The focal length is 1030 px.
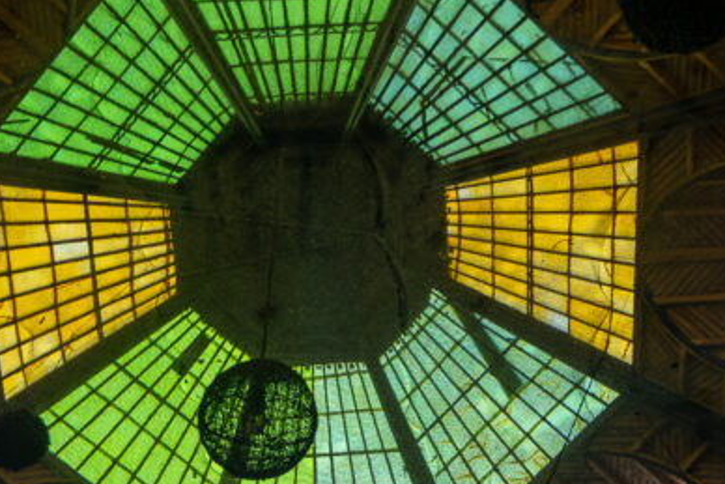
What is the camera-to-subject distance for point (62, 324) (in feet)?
63.3

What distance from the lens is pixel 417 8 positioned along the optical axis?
1794cm

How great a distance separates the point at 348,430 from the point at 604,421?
5347mm

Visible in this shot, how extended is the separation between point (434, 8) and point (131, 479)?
10534 mm

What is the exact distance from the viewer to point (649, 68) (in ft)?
54.1

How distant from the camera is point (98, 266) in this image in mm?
19891

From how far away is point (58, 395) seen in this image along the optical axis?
18687mm

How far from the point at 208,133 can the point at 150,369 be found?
4929mm

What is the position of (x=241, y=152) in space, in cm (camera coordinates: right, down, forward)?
(-251, -185, 2136)

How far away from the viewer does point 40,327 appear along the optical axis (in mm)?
18897

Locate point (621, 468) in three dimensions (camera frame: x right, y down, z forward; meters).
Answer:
(4.78, 4.19, 19.07)

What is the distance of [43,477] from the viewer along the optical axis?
18482 millimetres

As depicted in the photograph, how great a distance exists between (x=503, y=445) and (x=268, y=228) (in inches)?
258

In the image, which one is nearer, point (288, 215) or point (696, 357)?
point (696, 357)

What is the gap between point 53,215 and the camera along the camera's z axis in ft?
61.7

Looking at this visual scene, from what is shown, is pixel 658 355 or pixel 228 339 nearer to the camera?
pixel 658 355

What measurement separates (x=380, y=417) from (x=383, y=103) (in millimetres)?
6459

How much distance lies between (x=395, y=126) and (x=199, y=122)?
3.98 m

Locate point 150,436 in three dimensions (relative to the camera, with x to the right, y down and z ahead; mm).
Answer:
(-4265, 3906, 20331)

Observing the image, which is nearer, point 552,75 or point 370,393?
point 552,75

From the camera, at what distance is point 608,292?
18989mm
